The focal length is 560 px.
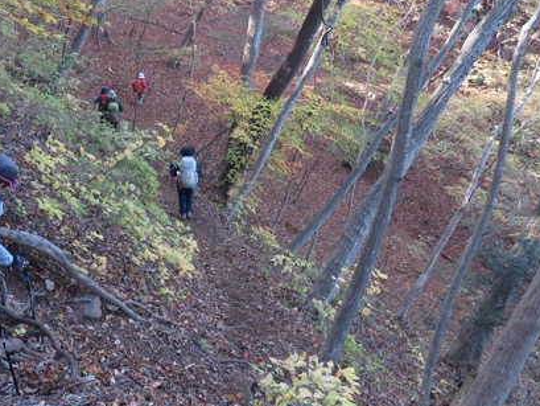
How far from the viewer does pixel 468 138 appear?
16.2m

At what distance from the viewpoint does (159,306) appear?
245 inches

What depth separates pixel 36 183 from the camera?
5831 mm

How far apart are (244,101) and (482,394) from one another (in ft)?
24.6

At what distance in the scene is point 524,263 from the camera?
12676 mm

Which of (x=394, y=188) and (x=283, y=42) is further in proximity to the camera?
(x=283, y=42)

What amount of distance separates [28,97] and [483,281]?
10.6 metres

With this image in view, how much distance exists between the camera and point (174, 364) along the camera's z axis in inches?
211

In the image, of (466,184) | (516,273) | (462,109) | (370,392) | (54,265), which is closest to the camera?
(54,265)

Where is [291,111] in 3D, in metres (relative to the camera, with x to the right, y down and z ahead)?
(0.43, -2.03, 12.53)

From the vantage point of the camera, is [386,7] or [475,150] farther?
[475,150]

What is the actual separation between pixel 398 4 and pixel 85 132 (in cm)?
957

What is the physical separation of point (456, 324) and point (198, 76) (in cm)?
1179

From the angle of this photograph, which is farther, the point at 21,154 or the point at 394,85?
the point at 394,85

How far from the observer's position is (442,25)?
2294cm

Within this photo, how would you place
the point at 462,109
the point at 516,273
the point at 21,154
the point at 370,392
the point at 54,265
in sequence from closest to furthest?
the point at 54,265
the point at 21,154
the point at 370,392
the point at 516,273
the point at 462,109

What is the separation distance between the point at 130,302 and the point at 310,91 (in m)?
9.66

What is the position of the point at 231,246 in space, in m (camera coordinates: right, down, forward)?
(-0.77, 0.83, 10.98)

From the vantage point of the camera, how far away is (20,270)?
4.65m

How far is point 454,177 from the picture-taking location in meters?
23.4

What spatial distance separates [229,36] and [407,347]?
13.1 meters

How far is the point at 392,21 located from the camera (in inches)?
558

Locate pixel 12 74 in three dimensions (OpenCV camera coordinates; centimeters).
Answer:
(-516, -257, 1071)
